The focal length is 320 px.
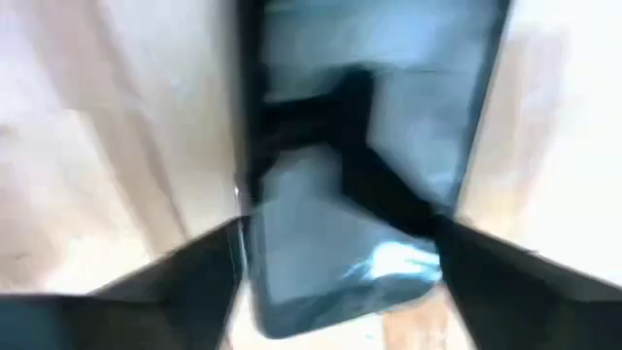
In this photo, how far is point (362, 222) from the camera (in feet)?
0.393

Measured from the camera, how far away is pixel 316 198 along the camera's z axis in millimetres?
116

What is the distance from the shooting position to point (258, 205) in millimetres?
118

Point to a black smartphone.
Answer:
(369, 126)

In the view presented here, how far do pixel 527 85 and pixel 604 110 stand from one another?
1.35 inches

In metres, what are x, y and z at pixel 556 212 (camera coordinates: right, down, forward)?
(0.103, 0.015, 0.132)

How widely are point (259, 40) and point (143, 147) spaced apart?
6.1cm

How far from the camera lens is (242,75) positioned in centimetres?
10.4

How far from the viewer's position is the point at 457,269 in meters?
0.090

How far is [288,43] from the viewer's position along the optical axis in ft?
0.330

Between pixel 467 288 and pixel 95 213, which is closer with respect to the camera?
pixel 467 288

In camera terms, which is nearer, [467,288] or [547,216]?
[467,288]

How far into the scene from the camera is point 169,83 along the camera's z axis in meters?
0.114

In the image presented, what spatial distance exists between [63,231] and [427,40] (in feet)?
0.515

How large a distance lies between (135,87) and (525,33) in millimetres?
142

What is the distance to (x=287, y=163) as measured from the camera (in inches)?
4.43

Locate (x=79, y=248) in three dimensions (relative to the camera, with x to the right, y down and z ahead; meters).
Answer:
(-0.097, 0.029, 0.129)

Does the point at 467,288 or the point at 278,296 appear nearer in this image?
the point at 467,288
